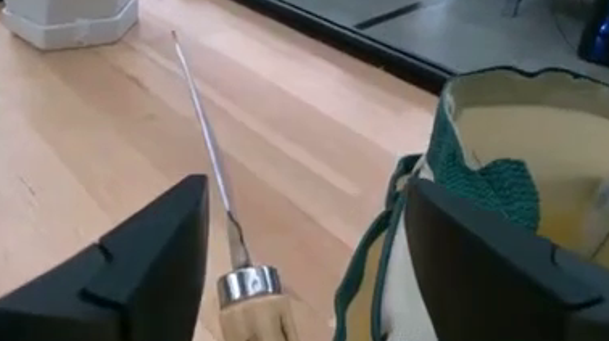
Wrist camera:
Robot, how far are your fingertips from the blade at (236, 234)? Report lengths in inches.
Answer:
7.9
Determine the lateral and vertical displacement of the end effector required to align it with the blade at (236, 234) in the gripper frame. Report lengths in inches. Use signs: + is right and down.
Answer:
(-1.0, 4.6)
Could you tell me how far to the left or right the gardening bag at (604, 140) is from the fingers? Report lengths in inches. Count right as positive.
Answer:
4.4
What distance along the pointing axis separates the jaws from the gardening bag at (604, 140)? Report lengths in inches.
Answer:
2.9
